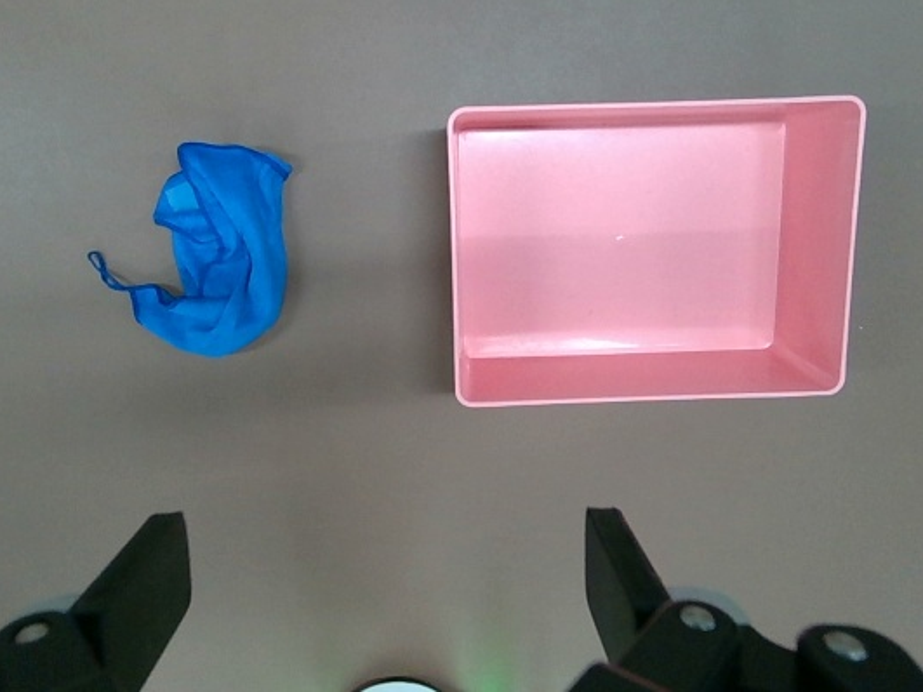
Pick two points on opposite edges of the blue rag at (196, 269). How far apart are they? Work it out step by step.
Physical size ≈ 20.6 cm
Endpoints: (147, 329), (286, 163)
Apparent size = √((286 - 147)² + (329 - 163)²) = 217 px
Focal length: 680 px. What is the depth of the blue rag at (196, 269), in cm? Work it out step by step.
Distance = focal length × physical size / apparent size = 680 × 20.6 / 217 = 64.6 cm
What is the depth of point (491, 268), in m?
0.638
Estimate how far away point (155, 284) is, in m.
0.646
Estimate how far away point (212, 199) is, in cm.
60.5
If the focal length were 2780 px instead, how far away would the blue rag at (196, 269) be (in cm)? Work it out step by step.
Distance = focal length × physical size / apparent size = 2780 × 20.6 / 217 = 263.9 cm
